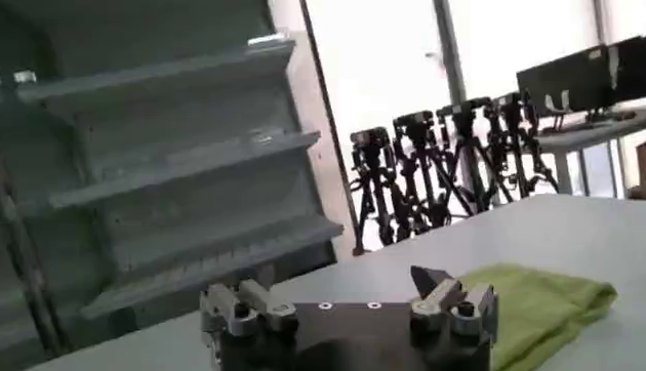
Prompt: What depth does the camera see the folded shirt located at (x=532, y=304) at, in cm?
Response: Around 41.0 cm

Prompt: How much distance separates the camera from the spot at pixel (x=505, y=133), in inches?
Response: Around 67.8 in

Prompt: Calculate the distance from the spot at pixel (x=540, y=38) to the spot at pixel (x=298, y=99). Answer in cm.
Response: Around 178.5 cm

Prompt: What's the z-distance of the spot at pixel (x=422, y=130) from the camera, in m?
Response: Around 1.560 m

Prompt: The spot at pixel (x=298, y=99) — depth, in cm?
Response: Around 165.1 cm

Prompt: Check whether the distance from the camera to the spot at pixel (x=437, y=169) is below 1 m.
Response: Nope

